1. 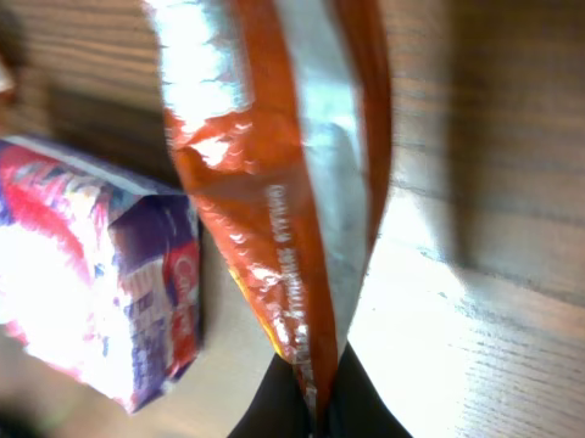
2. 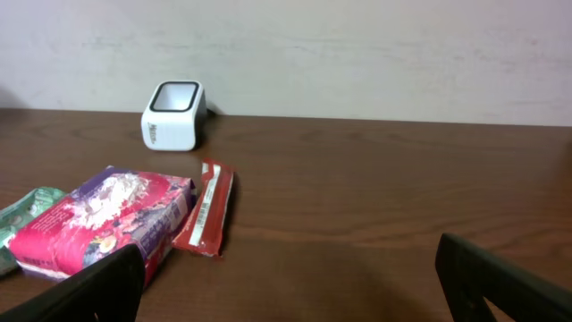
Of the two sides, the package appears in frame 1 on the left.
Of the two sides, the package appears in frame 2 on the left.
